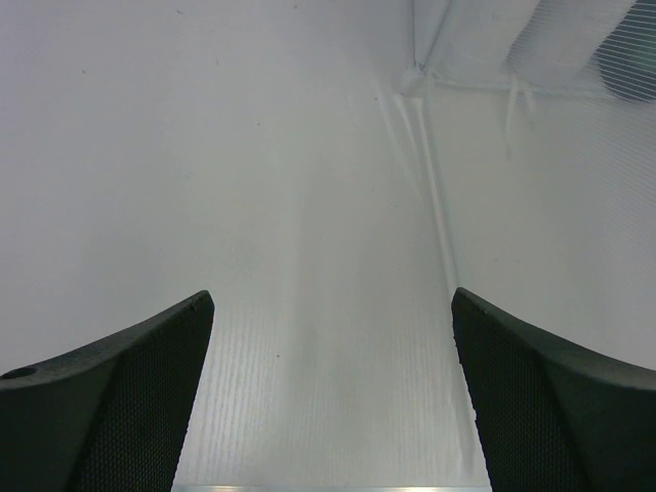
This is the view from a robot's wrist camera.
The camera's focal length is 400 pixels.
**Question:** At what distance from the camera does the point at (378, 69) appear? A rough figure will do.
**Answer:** ~446 millimetres

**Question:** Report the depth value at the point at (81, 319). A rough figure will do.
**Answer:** ~355 millimetres

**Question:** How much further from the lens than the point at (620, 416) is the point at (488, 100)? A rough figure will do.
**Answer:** ~386 millimetres

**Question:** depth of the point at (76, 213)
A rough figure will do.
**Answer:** ~378 millimetres

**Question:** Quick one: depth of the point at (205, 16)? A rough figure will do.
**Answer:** ~444 millimetres

